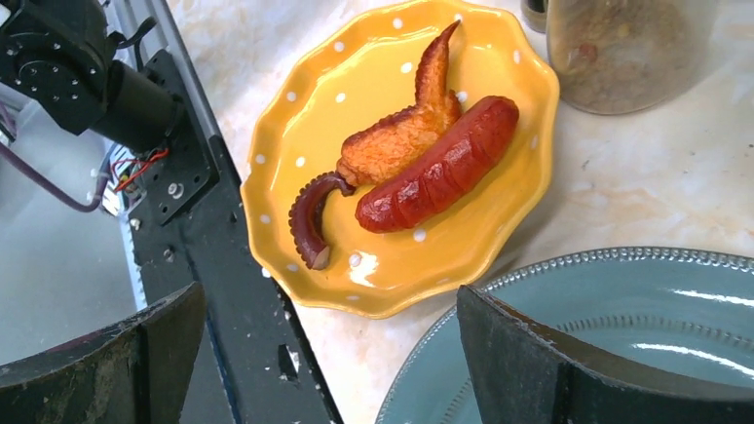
> Would a small leftward shift of the gripper, as seen by the wrist camera, take it away from or toward the sausage near x=448, y=170?
away from
> Stitching this image onto the left end of a panorama, would the grey-green plate near x=655, y=302 sit nearer the stitch line than the far edge?
yes
> Which vertical edge of the picture, right or left, is nearest to the grey-green plate near x=655, y=302?
right
